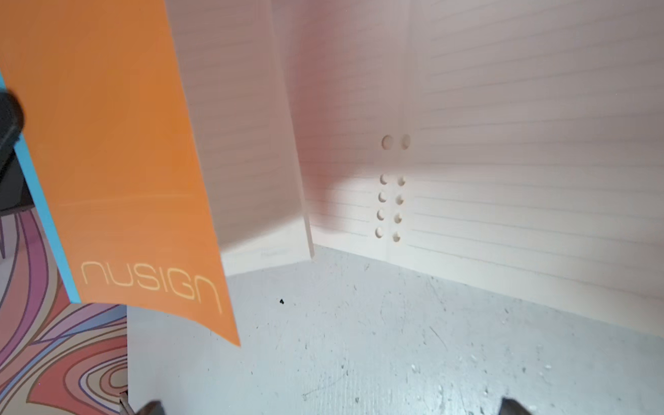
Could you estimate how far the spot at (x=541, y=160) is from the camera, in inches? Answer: It's 5.5 in away.
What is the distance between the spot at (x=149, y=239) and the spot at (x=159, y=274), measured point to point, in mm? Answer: Best guess: 17 mm.
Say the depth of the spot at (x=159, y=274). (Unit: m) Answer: That's 0.162 m.
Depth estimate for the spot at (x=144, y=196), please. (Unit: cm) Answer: Depth: 15.2 cm.
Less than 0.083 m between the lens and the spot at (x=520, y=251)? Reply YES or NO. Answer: NO
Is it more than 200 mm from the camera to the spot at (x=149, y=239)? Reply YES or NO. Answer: NO
